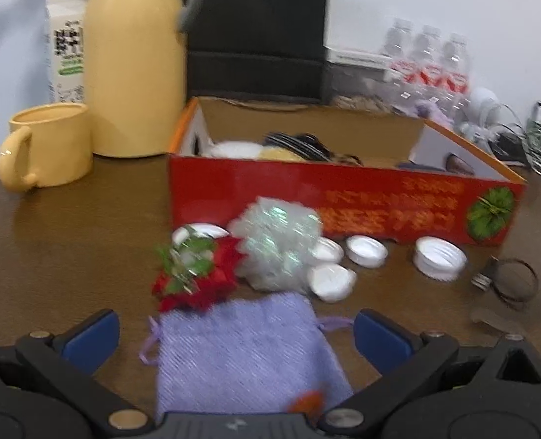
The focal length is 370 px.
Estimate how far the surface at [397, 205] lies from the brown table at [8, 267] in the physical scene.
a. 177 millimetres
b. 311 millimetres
b. 311 millimetres
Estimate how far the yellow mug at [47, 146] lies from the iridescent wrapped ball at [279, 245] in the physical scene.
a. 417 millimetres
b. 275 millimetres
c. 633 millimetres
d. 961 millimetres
b. 275 millimetres
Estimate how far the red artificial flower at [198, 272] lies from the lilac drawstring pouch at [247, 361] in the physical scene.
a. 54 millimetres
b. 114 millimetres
a. 54 millimetres
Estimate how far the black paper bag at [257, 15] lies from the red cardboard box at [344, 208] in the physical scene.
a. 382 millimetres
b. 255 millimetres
a. 382 millimetres
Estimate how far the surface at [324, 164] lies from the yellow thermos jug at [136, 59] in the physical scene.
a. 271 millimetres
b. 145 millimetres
a. 271 millimetres
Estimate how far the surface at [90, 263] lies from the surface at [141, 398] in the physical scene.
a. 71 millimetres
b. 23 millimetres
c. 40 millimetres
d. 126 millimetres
d. 126 millimetres
